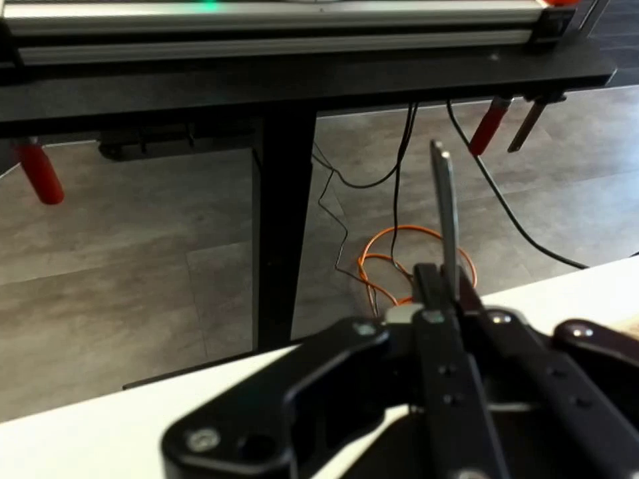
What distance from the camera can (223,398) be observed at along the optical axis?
0.097m

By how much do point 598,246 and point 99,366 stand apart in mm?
1391

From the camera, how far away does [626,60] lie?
2.154m

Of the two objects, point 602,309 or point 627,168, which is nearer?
point 602,309

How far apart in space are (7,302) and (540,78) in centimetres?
118.5

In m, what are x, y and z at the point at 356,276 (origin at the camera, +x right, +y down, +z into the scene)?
(0.098, 0.097, 1.278)

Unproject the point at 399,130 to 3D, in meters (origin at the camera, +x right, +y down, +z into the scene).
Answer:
(0.275, -0.374, 1.656)

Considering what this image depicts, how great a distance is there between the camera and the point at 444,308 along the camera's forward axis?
0.446ft

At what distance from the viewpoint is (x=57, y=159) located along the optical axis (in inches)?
55.93

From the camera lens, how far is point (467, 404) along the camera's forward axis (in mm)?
86

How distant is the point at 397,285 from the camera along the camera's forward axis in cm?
126.9

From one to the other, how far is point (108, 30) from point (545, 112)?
1.832 m

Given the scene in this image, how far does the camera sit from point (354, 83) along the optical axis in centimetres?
39.4

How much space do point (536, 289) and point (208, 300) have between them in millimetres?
1011

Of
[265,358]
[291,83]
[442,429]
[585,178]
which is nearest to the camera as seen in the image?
[442,429]

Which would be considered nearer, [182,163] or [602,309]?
[602,309]

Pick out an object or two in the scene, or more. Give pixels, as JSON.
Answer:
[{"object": "metal spoon", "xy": [447, 213]}]

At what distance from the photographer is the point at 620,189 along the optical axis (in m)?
1.615
